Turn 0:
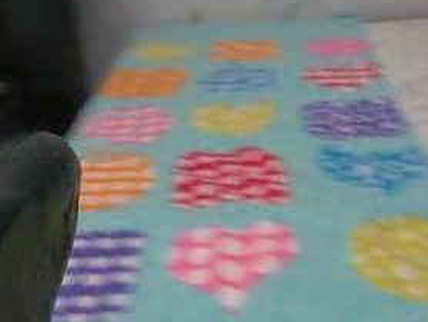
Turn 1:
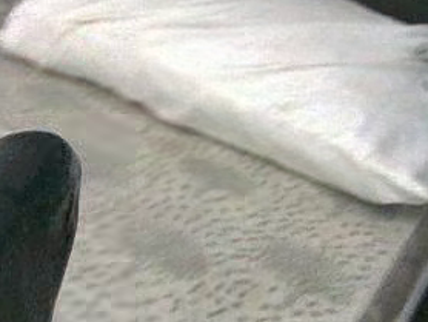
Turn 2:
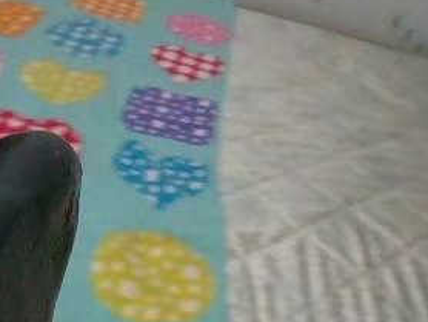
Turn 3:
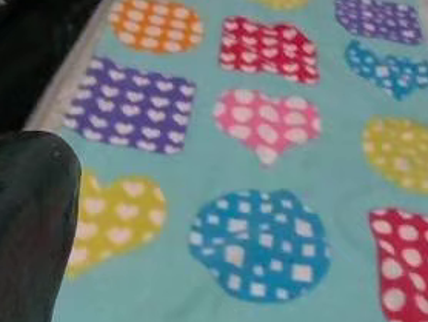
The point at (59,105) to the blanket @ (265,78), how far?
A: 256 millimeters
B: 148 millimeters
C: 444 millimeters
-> A
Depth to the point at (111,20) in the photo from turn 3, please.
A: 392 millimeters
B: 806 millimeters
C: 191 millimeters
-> B
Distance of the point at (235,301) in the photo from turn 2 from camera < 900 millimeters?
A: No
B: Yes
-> B
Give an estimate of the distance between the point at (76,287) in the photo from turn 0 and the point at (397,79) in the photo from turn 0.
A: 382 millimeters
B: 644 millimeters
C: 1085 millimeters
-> B
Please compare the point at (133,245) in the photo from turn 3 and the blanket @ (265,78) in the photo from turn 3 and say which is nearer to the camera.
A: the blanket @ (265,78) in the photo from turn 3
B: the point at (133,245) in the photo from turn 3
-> B
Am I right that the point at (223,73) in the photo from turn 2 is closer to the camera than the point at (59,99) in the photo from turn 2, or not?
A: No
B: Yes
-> A
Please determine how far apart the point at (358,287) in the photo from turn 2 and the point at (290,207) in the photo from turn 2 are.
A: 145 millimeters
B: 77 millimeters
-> A
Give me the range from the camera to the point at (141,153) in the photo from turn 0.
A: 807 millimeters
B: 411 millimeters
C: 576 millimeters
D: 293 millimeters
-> A
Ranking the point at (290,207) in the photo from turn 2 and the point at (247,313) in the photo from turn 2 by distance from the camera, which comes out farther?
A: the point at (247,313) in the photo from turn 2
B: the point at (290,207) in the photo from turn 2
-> B
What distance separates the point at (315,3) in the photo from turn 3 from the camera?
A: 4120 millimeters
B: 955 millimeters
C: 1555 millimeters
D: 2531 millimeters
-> B
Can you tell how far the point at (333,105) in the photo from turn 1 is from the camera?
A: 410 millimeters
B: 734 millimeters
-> B
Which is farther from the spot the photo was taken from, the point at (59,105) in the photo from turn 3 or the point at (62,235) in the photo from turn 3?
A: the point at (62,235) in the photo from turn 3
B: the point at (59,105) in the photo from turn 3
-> B
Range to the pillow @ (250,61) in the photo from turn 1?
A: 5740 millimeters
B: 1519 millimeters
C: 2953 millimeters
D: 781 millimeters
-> D
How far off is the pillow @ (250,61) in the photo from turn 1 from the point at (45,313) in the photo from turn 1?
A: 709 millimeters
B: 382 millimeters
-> A
